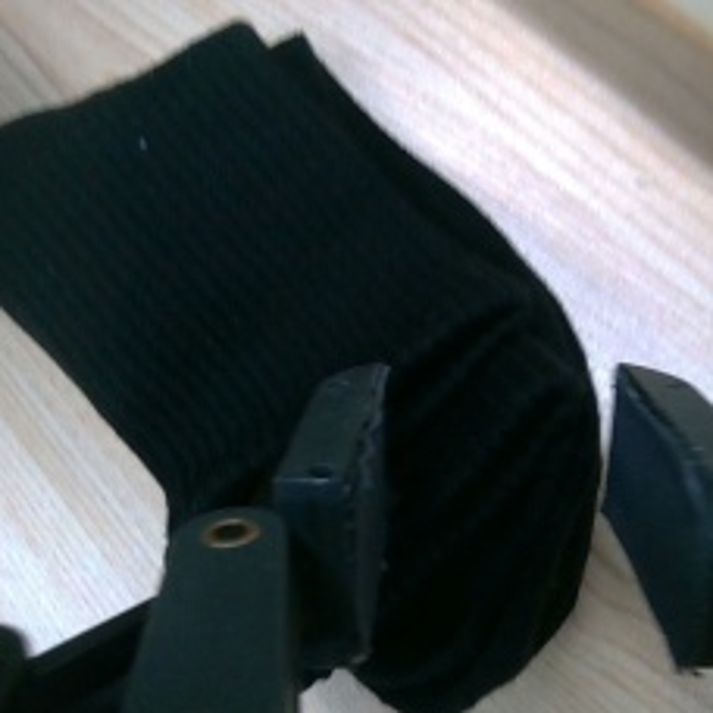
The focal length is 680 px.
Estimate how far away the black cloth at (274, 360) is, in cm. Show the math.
True size ≈ 7.6 cm
Endpoints: (157, 476), (450, 189)
Size in pixels = √((450 − 157)² + (476 − 189)²) = 410 px
Distance = focal length × true size / size in pixels = 680 × 7.6 / 410 = 12.6 cm
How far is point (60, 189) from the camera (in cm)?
14.0
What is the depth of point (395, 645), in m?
0.102
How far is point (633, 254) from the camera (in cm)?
14.2
